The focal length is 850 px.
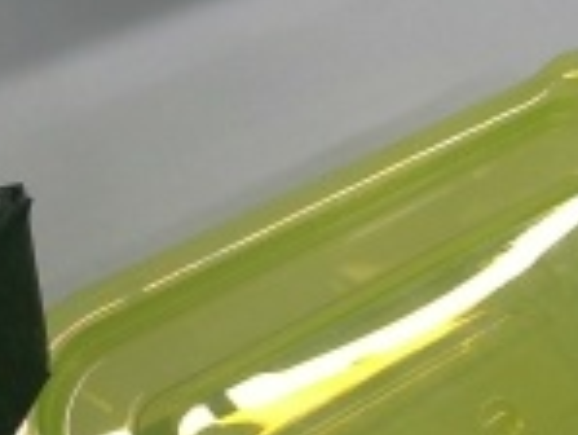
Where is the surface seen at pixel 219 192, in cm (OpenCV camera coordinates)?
(-1.8, -0.6, 21.8)

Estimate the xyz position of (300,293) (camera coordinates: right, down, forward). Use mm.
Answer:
(3, 19, 205)

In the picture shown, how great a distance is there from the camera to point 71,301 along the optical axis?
0.651ft

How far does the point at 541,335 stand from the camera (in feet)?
0.67

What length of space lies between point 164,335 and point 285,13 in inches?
4.17

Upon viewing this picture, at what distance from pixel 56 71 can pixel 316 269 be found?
9.0 cm

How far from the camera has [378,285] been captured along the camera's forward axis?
20.8 centimetres

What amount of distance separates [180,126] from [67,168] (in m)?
0.03

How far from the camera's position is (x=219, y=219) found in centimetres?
21.4

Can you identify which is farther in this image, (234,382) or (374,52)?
(374,52)

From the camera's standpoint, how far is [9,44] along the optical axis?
0.23 m

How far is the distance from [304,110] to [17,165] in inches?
3.02

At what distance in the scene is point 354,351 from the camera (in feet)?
0.65

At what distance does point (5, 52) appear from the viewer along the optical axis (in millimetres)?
233

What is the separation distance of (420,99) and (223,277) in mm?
80

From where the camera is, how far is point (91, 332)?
0.637ft

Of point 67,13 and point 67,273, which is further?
point 67,13

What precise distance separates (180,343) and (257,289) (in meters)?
0.02

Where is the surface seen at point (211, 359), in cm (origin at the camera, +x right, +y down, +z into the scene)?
(-1.8, 3.3, 19.4)

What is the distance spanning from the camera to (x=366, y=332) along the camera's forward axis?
20.1 centimetres
